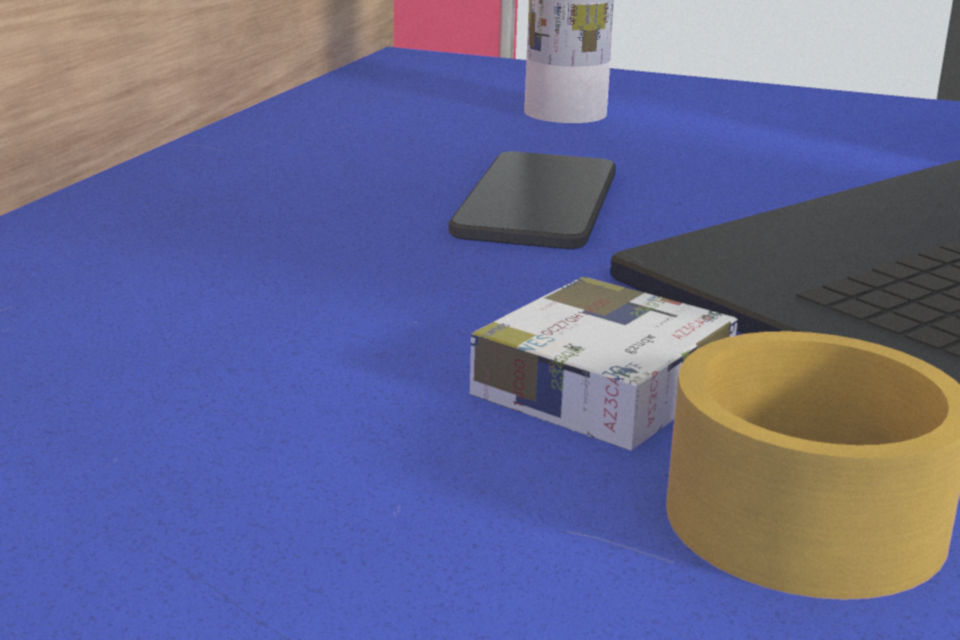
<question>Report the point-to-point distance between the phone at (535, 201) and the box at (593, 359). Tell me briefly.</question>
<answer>Roughly 253 mm.</answer>
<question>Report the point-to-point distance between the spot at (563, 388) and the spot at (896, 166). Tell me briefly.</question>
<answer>Roughly 445 mm.</answer>
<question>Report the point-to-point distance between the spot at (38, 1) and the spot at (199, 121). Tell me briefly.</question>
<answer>Roughly 186 mm.</answer>
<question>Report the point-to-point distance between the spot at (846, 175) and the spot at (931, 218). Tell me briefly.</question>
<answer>Roughly 122 mm.</answer>
